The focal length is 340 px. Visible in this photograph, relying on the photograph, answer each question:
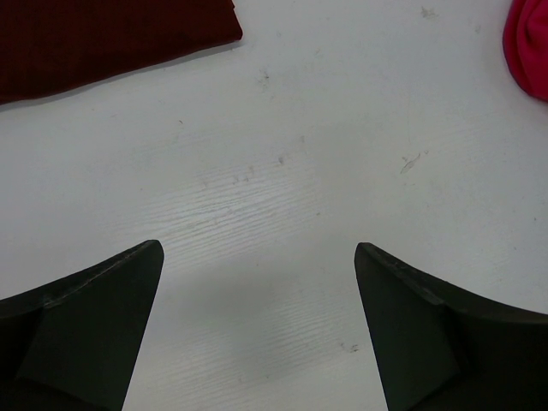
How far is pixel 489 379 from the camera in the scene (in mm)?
64

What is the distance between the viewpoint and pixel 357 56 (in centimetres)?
34.0

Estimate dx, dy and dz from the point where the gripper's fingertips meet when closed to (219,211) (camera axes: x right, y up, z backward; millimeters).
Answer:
(-42, 17, -162)

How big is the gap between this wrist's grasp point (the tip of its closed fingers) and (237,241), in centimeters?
16.3

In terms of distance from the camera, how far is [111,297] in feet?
0.341

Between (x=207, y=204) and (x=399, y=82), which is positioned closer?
(x=207, y=204)

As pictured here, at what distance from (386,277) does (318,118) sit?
246mm

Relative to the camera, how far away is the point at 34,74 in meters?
0.283

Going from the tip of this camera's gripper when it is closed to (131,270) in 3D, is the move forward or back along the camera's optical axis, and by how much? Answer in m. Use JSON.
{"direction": "back", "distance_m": 0.030}

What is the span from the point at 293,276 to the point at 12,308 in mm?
254

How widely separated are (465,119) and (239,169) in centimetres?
24.1

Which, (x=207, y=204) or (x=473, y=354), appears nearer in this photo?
(x=473, y=354)

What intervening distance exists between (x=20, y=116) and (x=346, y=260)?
0.328 metres

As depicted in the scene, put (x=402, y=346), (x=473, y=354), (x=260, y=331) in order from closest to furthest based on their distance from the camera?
1. (x=473, y=354)
2. (x=402, y=346)
3. (x=260, y=331)

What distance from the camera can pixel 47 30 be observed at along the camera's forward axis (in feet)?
0.930

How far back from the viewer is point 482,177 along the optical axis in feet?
1.120

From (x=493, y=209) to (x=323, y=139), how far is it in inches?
7.48

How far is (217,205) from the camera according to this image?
311 millimetres

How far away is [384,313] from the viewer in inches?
4.45

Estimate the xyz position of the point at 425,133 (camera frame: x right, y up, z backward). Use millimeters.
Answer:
(159, 79, -340)

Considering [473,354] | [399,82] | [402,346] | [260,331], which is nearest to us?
[473,354]

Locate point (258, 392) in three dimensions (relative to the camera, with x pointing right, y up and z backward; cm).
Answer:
(-1.1, -16.4, -30.0)

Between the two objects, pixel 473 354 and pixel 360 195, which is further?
pixel 360 195

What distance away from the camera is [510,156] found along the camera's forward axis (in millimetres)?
347

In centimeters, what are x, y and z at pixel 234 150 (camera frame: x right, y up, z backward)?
(-3.5, 5.7, -31.8)

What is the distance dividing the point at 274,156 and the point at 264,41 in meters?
0.117

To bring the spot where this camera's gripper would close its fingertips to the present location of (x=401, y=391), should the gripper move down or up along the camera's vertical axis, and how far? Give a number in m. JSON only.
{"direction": "down", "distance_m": 0.038}
